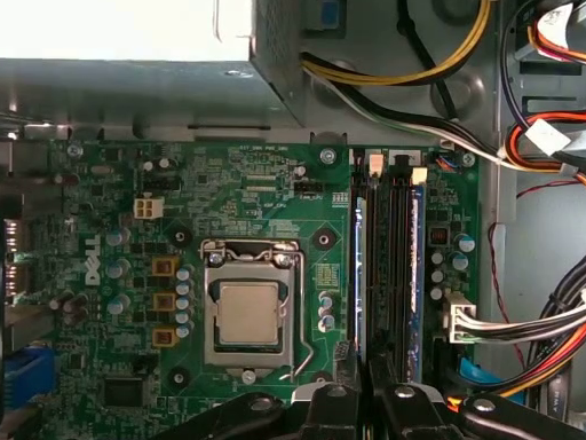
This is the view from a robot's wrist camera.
How much length does the CPU socket have?
6.6 cm.
How wide is the CPU socket where the fingers would close on it?
4.6 cm.
Q: distance between the CPU socket seen at <250, 273> and the motherboard seen at <204, 273>?
2.4 cm.
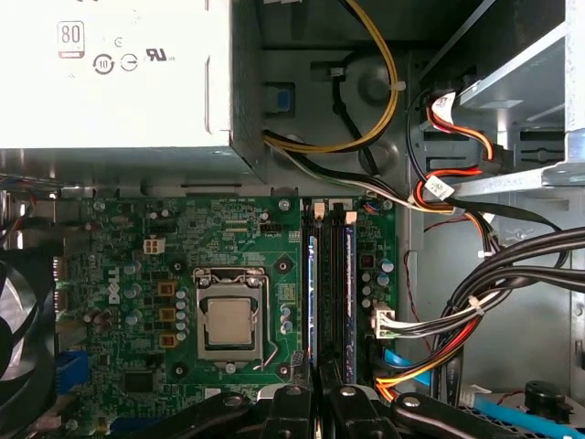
Q: distance between the CPU socket seen at <230, 293> and the motherboard seen at <197, 293>?
2.3 cm.
